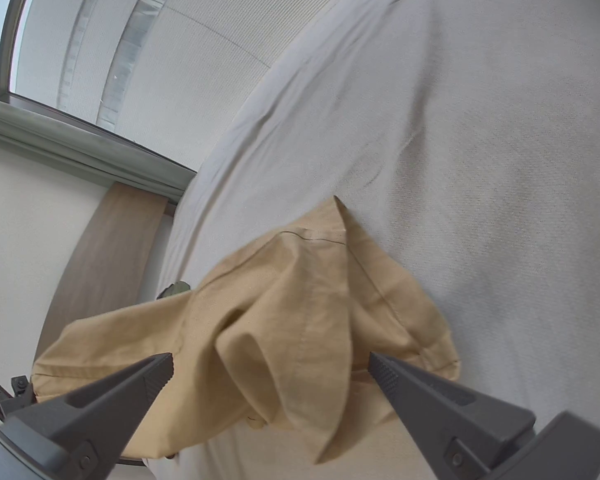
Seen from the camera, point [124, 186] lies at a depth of 42.8 inches.
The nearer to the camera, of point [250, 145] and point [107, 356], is point [107, 356].
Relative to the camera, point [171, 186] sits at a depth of 47.6 inches.
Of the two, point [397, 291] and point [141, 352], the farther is point [141, 352].
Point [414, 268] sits 5.3 inches from the camera.
